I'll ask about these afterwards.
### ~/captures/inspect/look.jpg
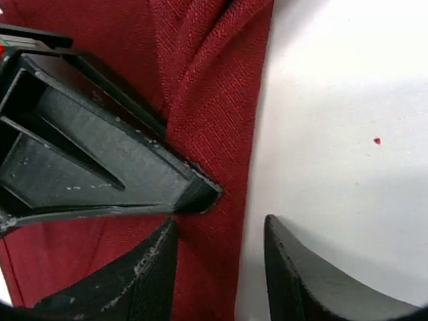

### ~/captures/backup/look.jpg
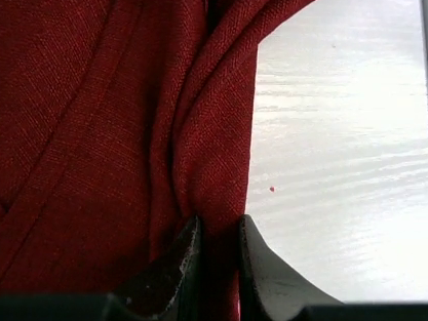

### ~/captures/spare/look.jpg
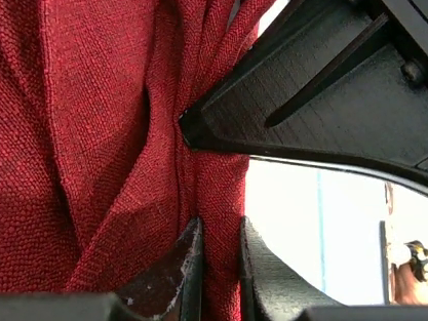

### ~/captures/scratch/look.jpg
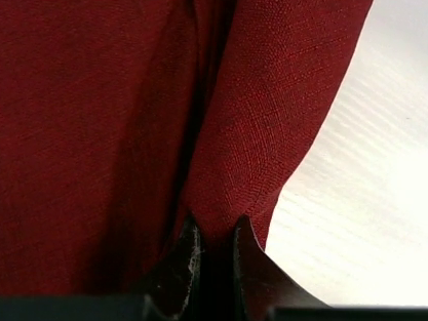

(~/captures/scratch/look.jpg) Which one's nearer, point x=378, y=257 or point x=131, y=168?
point x=131, y=168
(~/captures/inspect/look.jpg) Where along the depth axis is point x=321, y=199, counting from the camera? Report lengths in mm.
140mm
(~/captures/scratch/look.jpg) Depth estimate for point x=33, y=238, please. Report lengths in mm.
138mm
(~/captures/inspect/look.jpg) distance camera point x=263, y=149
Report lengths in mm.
156mm
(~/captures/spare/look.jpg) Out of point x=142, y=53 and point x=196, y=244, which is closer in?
point x=196, y=244
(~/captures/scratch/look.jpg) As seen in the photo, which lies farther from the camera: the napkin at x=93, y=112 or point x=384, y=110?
point x=384, y=110
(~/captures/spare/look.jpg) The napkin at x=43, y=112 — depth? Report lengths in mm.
119mm
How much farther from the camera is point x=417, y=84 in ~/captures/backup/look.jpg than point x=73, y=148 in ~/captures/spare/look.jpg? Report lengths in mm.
72mm
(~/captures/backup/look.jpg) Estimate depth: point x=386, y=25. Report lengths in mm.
191mm
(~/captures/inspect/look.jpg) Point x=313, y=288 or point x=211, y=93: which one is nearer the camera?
point x=313, y=288
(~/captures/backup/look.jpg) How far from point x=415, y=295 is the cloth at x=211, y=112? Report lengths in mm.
138mm
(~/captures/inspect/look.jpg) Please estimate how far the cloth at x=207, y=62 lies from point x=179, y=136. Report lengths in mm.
30mm
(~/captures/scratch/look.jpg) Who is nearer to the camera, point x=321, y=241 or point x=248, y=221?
point x=248, y=221
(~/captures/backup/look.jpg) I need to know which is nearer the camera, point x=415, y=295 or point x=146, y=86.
point x=146, y=86
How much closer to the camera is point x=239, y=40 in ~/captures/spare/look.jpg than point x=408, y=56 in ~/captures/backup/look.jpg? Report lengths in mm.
33mm
